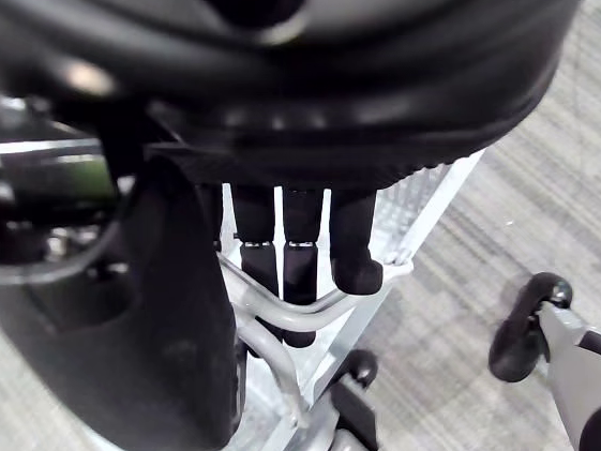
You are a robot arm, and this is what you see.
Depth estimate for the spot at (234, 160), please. Looks like 64 mm.
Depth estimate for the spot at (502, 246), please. Looks like 554 mm.
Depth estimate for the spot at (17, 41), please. Looks like 41 mm.
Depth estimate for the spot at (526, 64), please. Looks like 53 mm.
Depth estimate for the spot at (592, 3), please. Looks like 578 mm.
